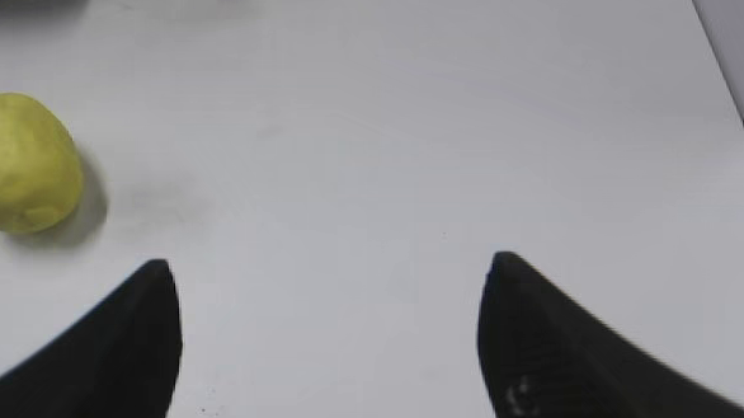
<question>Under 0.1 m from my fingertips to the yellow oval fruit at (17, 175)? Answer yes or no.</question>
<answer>no</answer>
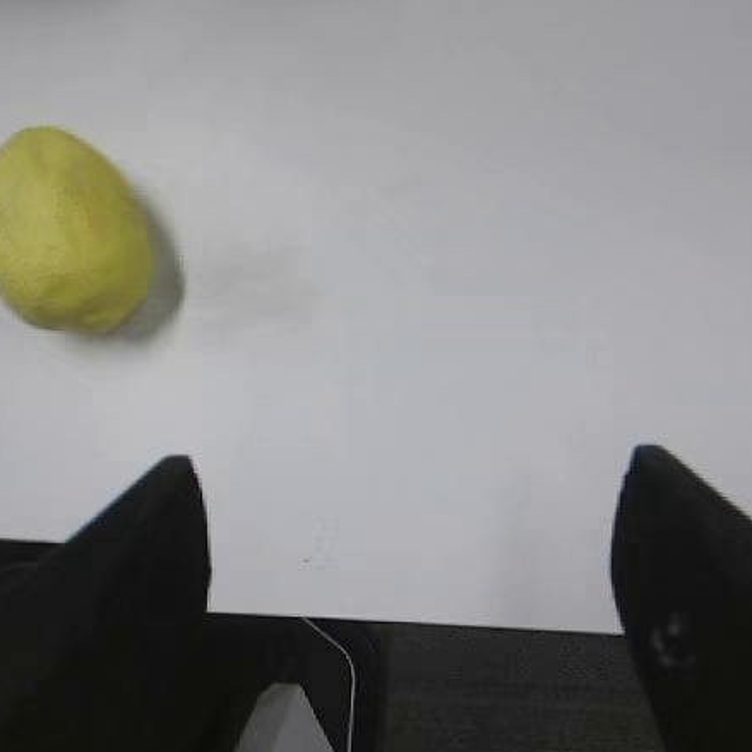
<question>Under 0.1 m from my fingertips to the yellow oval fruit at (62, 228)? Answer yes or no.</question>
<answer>no</answer>
